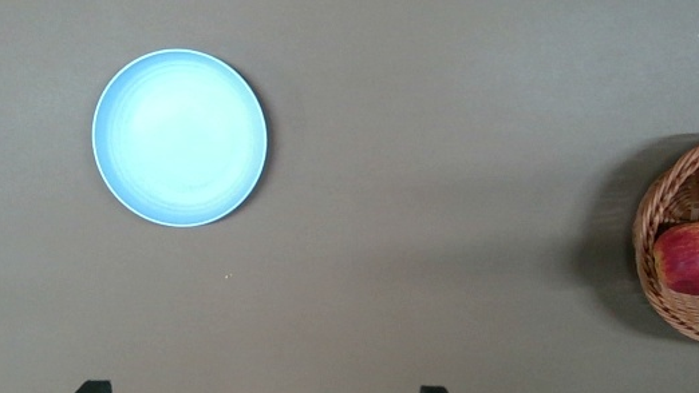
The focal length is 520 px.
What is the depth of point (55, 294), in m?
0.646
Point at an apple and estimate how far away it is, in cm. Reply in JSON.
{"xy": [692, 259], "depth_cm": 49.5}
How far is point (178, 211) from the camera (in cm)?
60.7
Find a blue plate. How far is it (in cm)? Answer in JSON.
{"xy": [178, 139], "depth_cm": 60.3}
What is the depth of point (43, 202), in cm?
62.7
